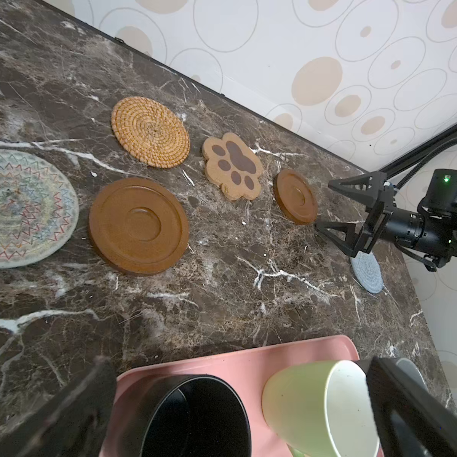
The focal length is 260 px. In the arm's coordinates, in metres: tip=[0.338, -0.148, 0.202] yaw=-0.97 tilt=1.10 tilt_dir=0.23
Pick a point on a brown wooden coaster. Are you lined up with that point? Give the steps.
Brown wooden coaster: at (139, 224)
Where the gripper would land if lowered straight down: (114, 383)
Offset right in the image ≈ -0.009 m (measured in the arm's xy plane; from this camera angle, the point appears right of the landing spot)
Offset up in the image ≈ 0.147 m
Image right, in the arm's axes = (cos(yaw), sin(yaw)) = (cos(-0.97), sin(-0.97)) = (0.565, -0.825)
Image up, in the arm's axes = (-sin(yaw), cos(yaw)) = (0.825, 0.565)
Move = offset right × image right + offset up × image up = -0.009 × (0.565, -0.825) + 0.147 × (0.825, 0.565) = (0.116, 0.090) m
Goal = tip + move = (0.338, -0.148) + (0.116, 0.090) = (0.454, -0.058) m
Length of the move = √(0.116² + 0.090²) = 0.147 m
Lined up (within 0.02 m)? 0.147 ≥ 0.02, so no
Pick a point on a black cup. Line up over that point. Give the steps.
Black cup: at (185, 413)
Where the gripper would land if lowered straight down: (114, 383)
Offset right in the image ≈ 0.067 m
Offset up in the image ≈ -0.024 m
Image right, in the arm's axes = (cos(yaw), sin(yaw)) = (cos(-0.97), sin(-0.97)) = (0.565, -0.825)
Image up, in the arm's axes = (-sin(yaw), cos(yaw)) = (0.825, 0.565)
Move = offset right × image right + offset up × image up = 0.067 × (0.565, -0.825) + (-0.024) × (0.825, 0.565) = (0.018, -0.069) m
Goal = tip + move = (0.338, -0.148) + (0.018, -0.069) = (0.356, -0.217) m
Length of the move = √(0.018² + (-0.069)²) = 0.071 m
Lined up already (within 0.02 m)? 0.071 ≥ 0.02, so no
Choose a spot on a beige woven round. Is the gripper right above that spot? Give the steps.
Beige woven round: at (149, 130)
Where the gripper would land if lowered straight down: (114, 383)
Offset right in the image ≈ -0.020 m (measured in the arm's xy plane; from this camera angle, the point appears right of the landing spot)
Offset up in the image ≈ 0.280 m
Image right, in the arm's axes = (cos(yaw), sin(yaw)) = (cos(-0.97), sin(-0.97)) = (0.565, -0.825)
Image up, in the arm's axes = (-sin(yaw), cos(yaw)) = (0.825, 0.565)
Move = offset right × image right + offset up × image up = -0.020 × (0.565, -0.825) + 0.280 × (0.825, 0.565) = (0.220, 0.175) m
Goal = tip + move = (0.338, -0.148) + (0.220, 0.175) = (0.558, 0.027) m
Length of the move = √(0.220² + 0.175²) = 0.281 m
Lined up (within 0.02 m)? 0.281 ≥ 0.02, so no
